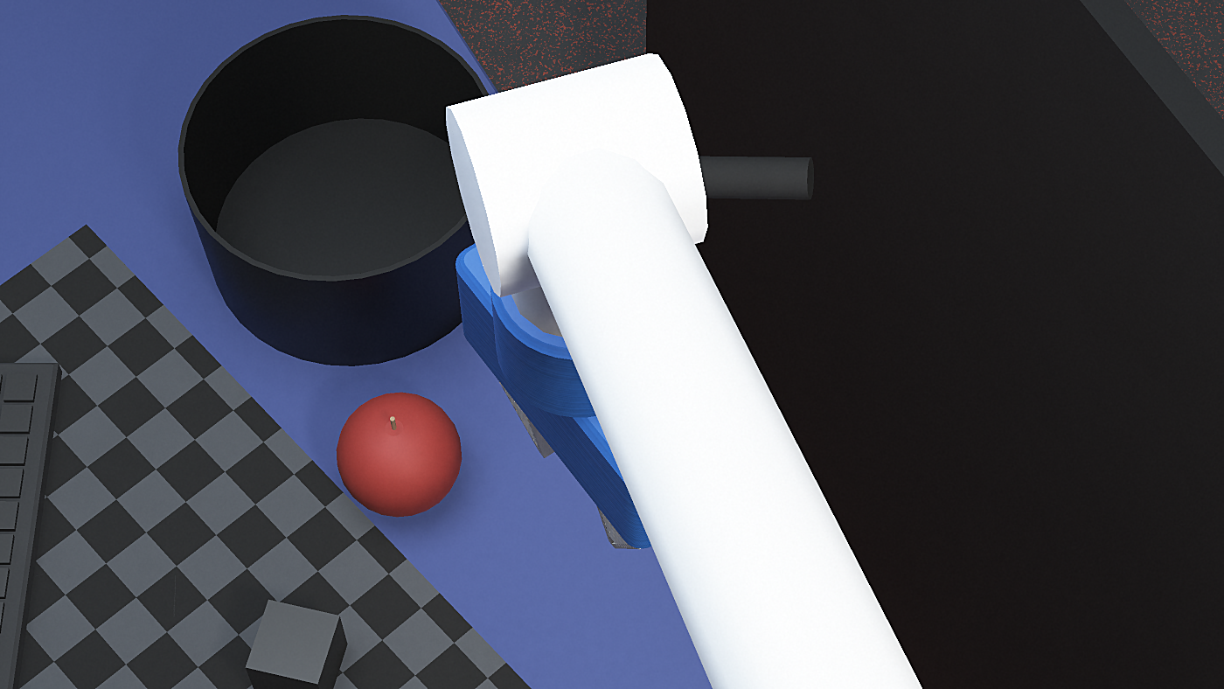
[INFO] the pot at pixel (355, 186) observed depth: 1.36 m
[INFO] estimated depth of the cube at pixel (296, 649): 1.18 m
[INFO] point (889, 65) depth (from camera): 1.50 m
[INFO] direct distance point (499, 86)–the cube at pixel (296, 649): 1.37 m
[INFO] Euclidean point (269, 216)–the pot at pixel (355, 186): 0.05 m
